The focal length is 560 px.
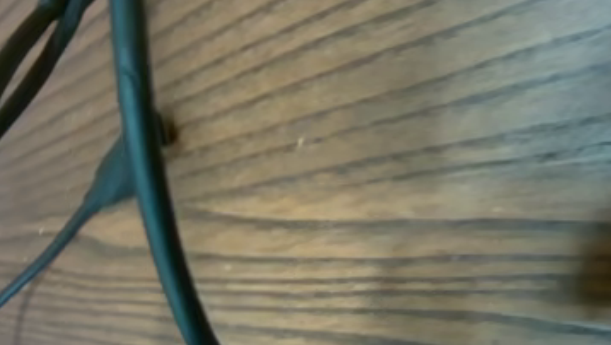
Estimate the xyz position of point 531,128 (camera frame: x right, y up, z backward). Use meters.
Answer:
(0.046, 0.009, -0.107)

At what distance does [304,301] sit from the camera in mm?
152

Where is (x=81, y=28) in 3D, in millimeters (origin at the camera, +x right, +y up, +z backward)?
(-72, 47, -195)

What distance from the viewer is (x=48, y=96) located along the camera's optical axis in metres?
0.21

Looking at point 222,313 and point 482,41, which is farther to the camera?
point 222,313

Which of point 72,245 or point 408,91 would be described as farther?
point 72,245

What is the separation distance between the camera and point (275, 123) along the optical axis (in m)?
0.15

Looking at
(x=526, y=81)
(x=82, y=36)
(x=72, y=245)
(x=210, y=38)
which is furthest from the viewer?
(x=72, y=245)

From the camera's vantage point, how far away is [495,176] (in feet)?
0.37

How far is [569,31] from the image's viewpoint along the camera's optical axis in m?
0.10

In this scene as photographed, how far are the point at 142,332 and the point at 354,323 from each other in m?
0.09

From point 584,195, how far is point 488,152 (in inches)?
0.84

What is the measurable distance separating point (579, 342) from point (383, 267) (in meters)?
0.05

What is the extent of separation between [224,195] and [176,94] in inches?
1.32

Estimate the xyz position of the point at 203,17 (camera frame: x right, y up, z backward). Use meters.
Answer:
(-0.027, 0.043, -0.160)

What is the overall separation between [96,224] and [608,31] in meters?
0.17

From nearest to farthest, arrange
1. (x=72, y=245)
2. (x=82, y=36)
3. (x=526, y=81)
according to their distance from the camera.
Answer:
1. (x=526, y=81)
2. (x=82, y=36)
3. (x=72, y=245)

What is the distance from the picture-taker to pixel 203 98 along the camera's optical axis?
164 mm

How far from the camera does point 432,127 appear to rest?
121 millimetres

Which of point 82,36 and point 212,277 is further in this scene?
point 82,36

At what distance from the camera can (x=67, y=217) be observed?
0.712 ft

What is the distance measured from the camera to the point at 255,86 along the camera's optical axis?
0.497ft

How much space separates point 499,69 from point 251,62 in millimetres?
68
